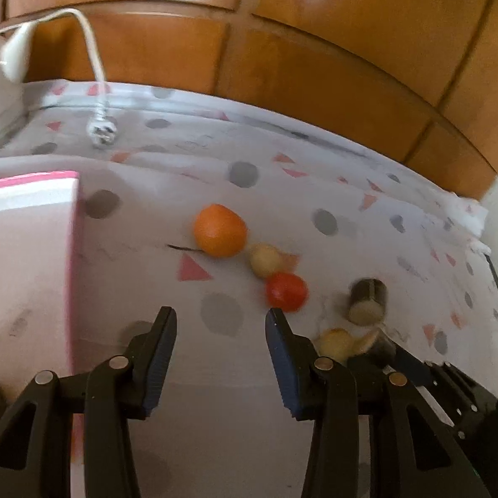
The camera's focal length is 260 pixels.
> To pick up the orange, how wide is it across, in centimetres?
3.9
